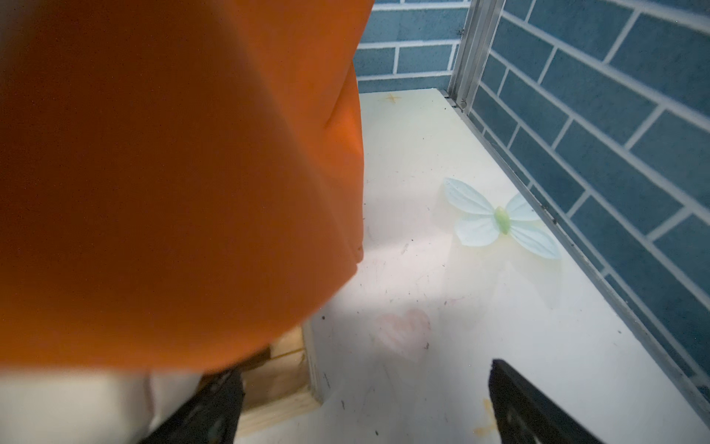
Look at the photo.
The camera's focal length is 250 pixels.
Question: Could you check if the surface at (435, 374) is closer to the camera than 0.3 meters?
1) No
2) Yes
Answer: 2)

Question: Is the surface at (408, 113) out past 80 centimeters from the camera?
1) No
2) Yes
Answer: 1)

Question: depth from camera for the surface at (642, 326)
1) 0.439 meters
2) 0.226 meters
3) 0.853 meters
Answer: 2)

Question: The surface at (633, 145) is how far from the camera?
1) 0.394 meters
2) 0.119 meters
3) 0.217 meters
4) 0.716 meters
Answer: 3)

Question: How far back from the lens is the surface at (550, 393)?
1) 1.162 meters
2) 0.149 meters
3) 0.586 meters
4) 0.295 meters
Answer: 2)

